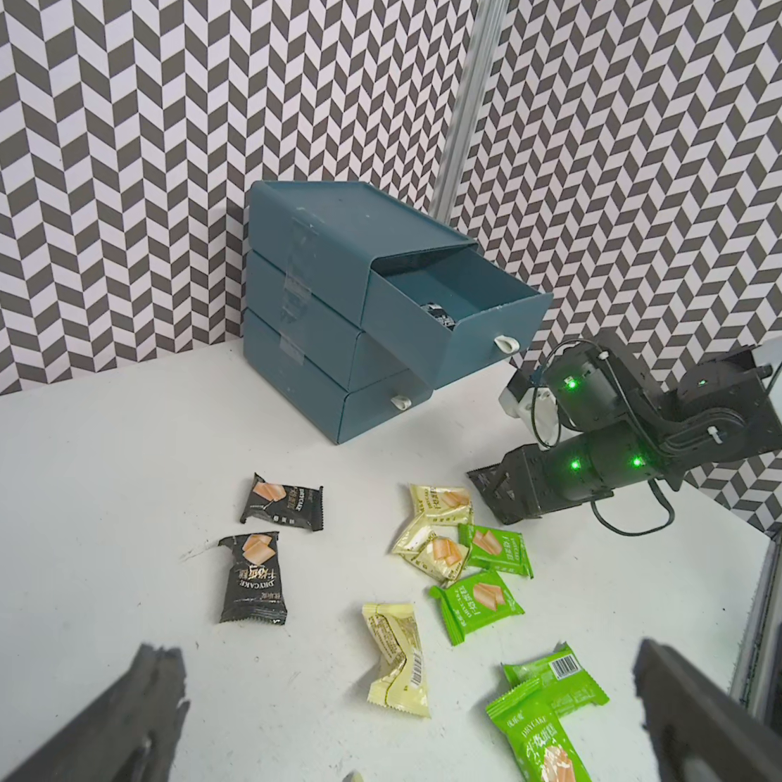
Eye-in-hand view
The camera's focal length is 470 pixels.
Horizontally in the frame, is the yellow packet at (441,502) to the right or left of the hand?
right
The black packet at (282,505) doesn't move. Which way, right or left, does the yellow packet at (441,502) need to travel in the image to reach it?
left
